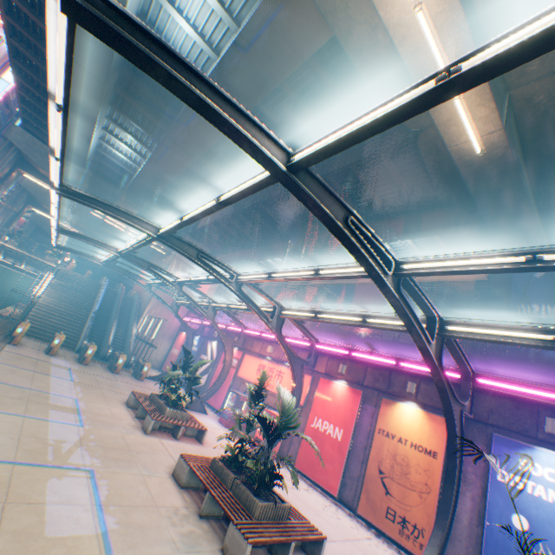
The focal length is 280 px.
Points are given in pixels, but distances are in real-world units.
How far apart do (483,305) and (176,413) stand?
105 feet

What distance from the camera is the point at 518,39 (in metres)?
2.27

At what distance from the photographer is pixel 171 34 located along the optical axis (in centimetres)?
1225

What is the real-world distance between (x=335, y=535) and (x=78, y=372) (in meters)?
15.4

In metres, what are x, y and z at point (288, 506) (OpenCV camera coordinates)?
(0.28, 5.96, 7.24)

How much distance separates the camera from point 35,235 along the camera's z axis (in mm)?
53062

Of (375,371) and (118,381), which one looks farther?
(118,381)

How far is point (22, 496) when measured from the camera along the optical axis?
5.35 m

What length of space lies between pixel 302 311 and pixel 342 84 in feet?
32.4

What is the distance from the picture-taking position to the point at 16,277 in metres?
69.8

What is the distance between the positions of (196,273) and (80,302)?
11.8m

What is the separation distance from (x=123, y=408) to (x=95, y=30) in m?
14.2

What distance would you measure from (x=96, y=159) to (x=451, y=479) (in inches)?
1220

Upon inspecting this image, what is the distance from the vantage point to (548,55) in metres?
7.37

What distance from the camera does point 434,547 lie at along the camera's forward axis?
733 centimetres

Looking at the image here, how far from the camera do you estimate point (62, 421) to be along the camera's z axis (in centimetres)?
909

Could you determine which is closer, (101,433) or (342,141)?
(342,141)

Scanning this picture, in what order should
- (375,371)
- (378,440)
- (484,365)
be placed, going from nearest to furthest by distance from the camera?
(484,365), (378,440), (375,371)

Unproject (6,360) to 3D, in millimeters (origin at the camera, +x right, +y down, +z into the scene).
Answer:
(-12848, 3926, 13156)

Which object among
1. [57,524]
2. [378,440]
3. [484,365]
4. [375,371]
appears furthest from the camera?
[375,371]

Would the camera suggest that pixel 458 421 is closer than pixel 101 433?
Yes

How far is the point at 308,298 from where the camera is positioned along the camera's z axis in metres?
54.4

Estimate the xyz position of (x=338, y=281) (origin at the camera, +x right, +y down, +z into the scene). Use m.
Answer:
(5.83, 0.37, 26.48)
